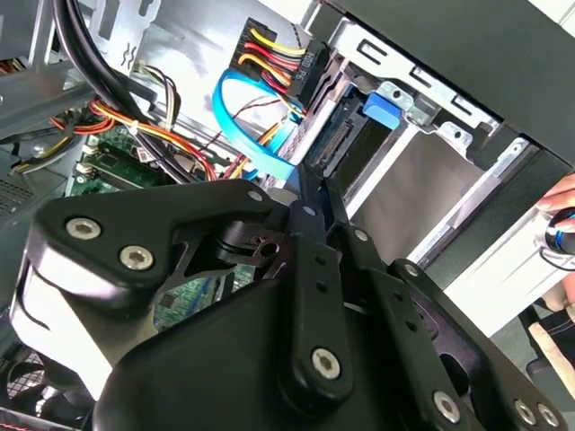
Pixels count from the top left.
<question>Is the spot at (267,225) or is the spot at (74,17) the farther one from the camera? Answer in JSON.</question>
<answer>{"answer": "spot at (74,17)"}</answer>
<question>Distance, the spot at (490,360) to the spot at (166,344)? I need it in meters. Answer in JSON.</question>
<answer>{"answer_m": 0.079}</answer>
<question>What's the depth of the spot at (371,311) in this frame? I need it in meters. Answer in JSON.</question>
<answer>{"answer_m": 0.093}</answer>
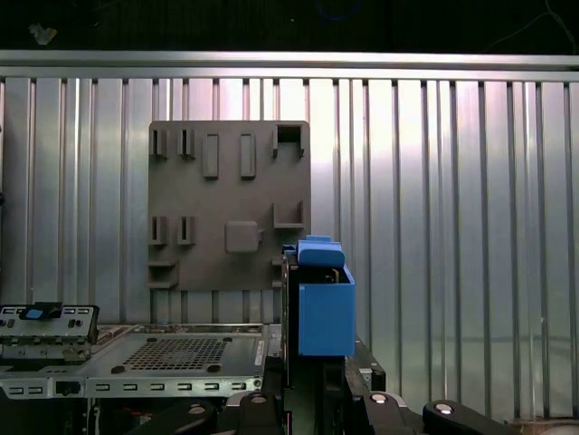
<question>Is the spot at (244,246) or is the spot at (121,322) the farther one from the camera? Answer in JSON.</question>
<answer>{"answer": "spot at (121,322)"}</answer>
<question>Distance, the spot at (506,71) to the spot at (174,356)? I need it in meters. Answer in JSON.</question>
<answer>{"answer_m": 0.542}</answer>
<question>What's the depth of the spot at (506,71) in this frame? I need it in meters. Answer in JSON.</question>
<answer>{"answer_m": 0.482}</answer>
